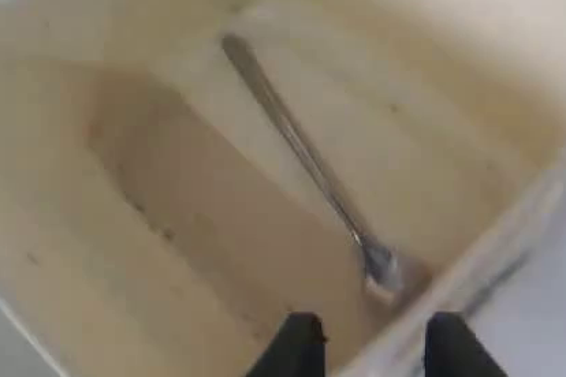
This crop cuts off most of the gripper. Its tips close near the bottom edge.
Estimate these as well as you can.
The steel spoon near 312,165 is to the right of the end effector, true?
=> No
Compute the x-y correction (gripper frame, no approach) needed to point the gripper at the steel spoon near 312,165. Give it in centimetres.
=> 2.9 left, then 4.2 down
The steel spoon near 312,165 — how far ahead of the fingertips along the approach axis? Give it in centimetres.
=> 22.8
